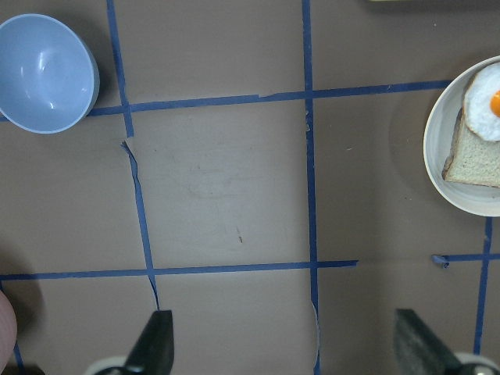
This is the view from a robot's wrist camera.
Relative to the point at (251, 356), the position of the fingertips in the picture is higher.
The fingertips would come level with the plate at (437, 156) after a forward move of 31.3 cm.
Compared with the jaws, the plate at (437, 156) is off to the right.
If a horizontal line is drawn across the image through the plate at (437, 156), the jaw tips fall below it.
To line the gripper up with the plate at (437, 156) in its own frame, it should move 22.2 cm right and 6.4 cm up.
